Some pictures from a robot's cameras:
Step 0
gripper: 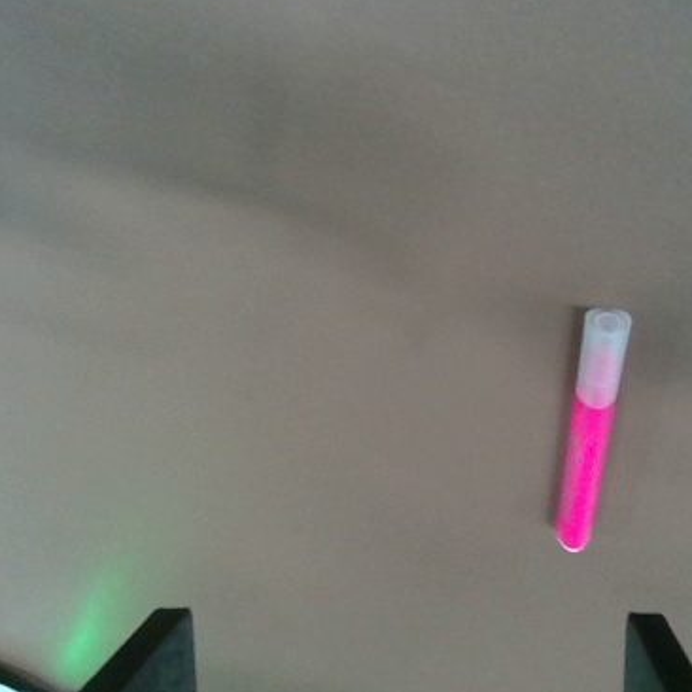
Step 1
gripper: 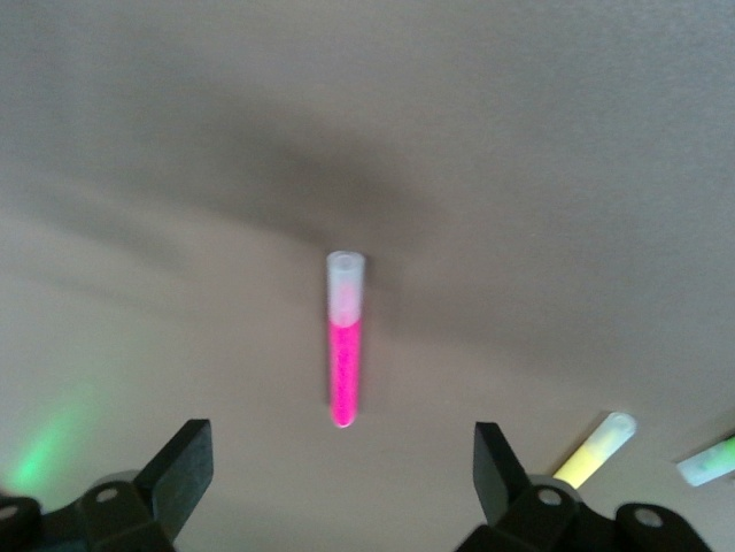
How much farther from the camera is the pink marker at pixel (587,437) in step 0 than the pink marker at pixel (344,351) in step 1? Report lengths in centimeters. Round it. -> 5 cm.
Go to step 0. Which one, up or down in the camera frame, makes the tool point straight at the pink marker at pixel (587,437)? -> Up.
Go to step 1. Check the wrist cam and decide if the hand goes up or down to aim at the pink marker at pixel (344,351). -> Up.
